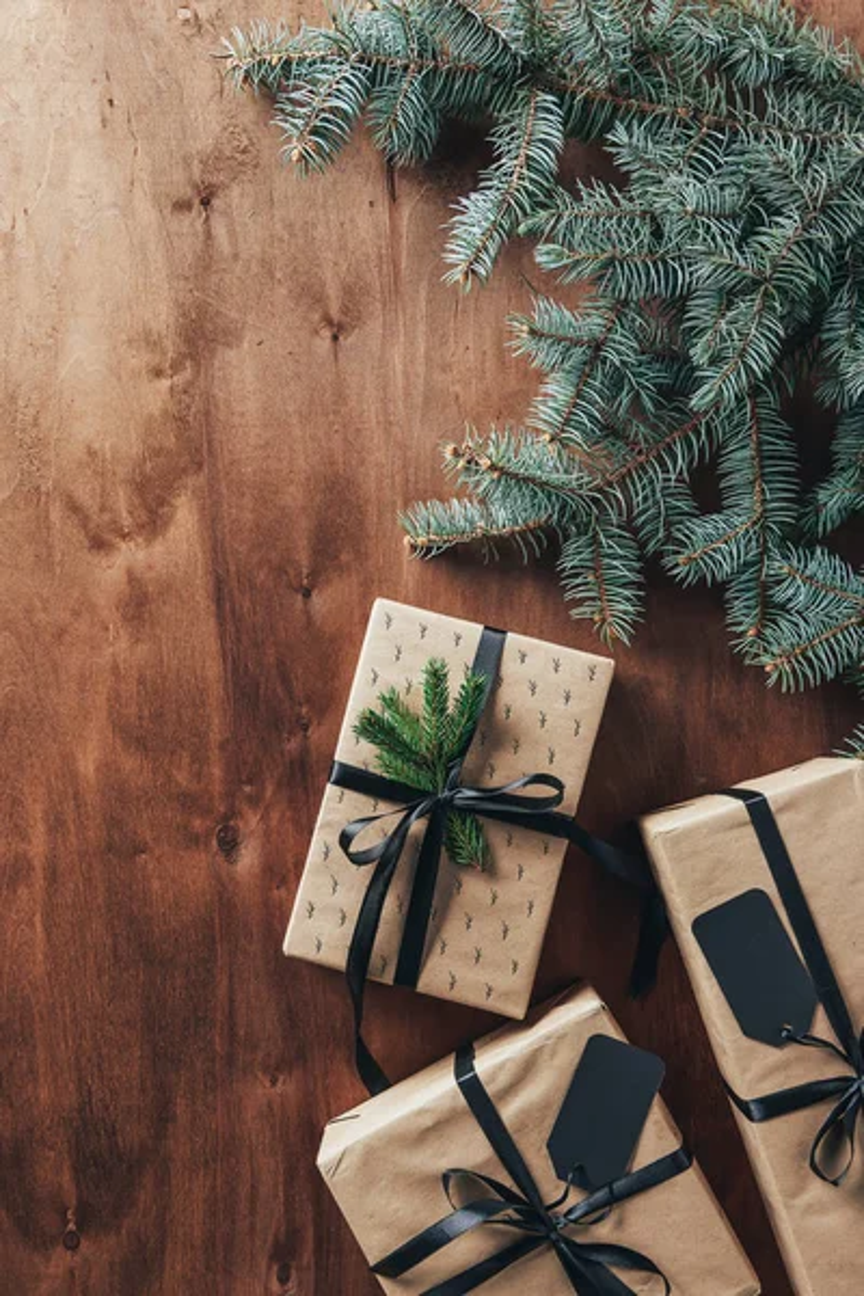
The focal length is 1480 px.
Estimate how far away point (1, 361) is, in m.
0.897
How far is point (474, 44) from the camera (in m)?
0.800
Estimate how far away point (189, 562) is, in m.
0.904
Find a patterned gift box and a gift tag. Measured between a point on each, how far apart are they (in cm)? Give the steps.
Patterned gift box: at (497, 754), depth ≈ 84.0 cm
Gift tag: at (603, 1113), depth ≈ 82.1 cm
Difference across the image ≈ 20.6 cm
Depth difference = 84.0 - 82.1 = 1.9 cm
Total distance = √(difference across the image² + depth difference²) = √(20.6² + 1.9²) = 20.7 cm
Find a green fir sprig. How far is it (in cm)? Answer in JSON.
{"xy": [430, 746], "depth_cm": 81.5}
